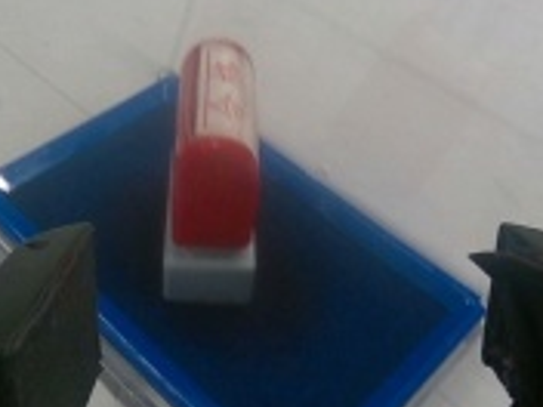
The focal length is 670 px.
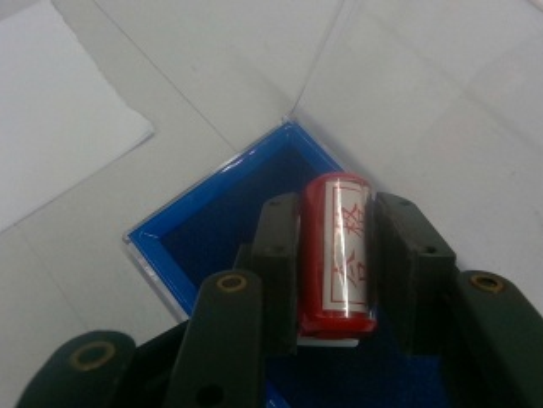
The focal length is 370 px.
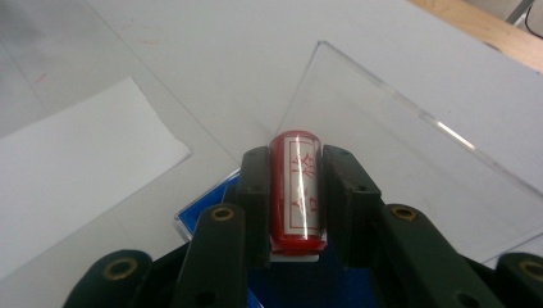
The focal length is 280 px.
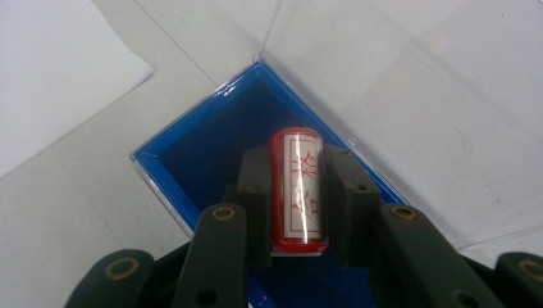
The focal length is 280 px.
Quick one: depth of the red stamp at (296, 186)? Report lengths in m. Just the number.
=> 0.088
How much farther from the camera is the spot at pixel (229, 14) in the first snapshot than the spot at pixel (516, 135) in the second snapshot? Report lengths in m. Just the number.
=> 0.078
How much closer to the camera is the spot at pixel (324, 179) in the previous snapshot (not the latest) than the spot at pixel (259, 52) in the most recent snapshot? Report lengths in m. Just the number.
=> 0.080
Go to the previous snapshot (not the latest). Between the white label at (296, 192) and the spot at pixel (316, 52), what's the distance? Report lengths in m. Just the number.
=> 0.235
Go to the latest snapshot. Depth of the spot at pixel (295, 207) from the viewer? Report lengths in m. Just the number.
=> 0.086
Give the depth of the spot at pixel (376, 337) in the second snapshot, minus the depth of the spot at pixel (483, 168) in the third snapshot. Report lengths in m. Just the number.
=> -0.095
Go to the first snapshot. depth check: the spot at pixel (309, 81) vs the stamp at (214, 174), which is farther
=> spot at pixel (309, 81)
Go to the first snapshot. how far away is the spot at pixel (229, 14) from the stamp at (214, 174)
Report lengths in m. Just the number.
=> 0.127
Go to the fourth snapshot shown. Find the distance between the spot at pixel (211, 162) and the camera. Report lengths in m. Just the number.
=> 0.136
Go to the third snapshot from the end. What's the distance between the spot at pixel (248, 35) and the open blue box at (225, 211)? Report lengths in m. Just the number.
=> 0.110
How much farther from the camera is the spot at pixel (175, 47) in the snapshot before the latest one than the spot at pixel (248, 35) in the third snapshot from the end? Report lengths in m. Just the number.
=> 0.081
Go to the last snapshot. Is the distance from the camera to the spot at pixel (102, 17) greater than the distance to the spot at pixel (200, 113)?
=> Yep
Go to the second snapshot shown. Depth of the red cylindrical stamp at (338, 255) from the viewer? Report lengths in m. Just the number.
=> 0.086
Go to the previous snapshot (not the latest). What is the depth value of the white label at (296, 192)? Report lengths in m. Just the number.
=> 0.088
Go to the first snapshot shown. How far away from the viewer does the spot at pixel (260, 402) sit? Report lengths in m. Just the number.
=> 0.162
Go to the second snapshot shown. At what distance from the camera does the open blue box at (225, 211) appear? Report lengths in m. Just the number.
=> 0.148
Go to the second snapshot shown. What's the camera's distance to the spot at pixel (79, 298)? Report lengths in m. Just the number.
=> 0.150
